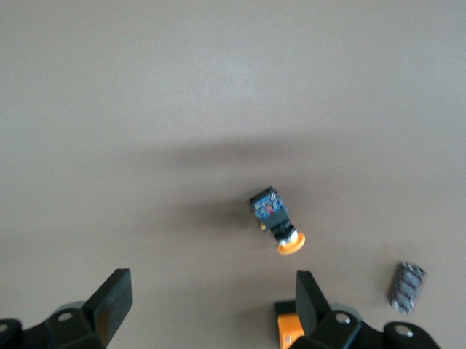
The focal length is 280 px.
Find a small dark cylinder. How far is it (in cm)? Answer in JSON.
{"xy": [407, 288], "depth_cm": 37.6}
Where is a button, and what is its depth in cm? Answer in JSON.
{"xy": [277, 219], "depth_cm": 34.4}
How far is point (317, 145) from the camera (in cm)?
35.7
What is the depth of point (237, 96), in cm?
34.2
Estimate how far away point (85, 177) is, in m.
0.36
